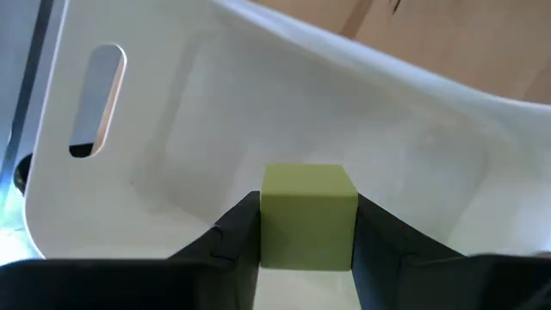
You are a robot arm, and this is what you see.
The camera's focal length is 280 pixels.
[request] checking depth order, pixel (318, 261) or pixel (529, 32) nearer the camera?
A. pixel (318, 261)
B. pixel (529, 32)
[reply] A
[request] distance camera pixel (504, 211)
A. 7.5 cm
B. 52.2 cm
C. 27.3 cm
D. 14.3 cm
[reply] D
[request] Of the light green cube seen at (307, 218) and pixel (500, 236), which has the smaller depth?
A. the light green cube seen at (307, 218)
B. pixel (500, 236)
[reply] A
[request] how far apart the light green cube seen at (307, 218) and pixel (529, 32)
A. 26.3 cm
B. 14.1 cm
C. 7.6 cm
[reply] B
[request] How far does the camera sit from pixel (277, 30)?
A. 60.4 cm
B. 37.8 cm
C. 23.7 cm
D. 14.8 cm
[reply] D
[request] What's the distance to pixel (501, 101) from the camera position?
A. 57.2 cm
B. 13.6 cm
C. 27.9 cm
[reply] B
